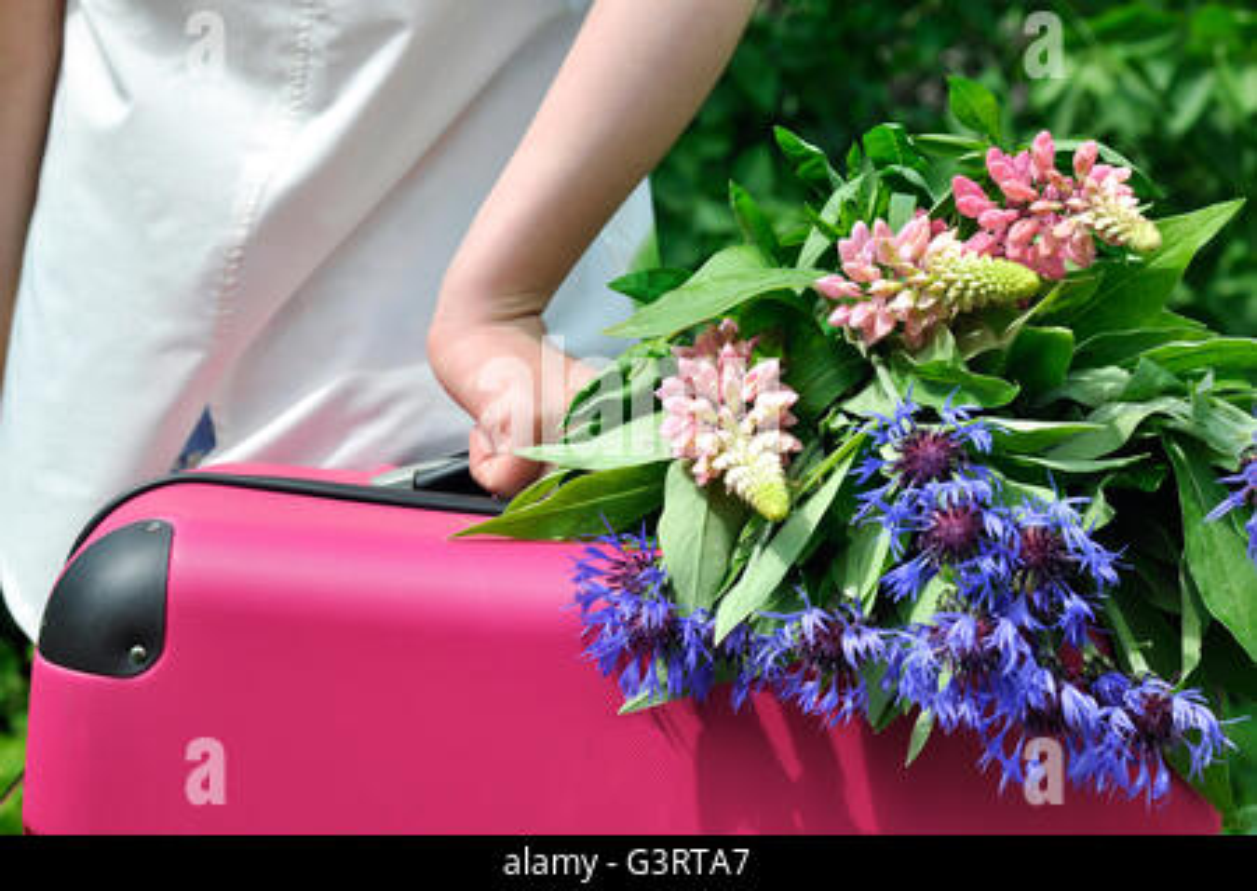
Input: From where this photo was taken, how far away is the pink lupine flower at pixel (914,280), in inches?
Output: around 36 in
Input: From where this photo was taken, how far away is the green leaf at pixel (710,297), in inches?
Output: around 37 in
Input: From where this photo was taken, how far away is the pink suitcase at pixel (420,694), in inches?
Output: around 37 in
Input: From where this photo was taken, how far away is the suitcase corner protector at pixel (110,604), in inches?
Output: around 38 in
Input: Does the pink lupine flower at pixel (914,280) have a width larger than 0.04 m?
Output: yep
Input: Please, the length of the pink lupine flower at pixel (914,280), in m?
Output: around 0.09 m
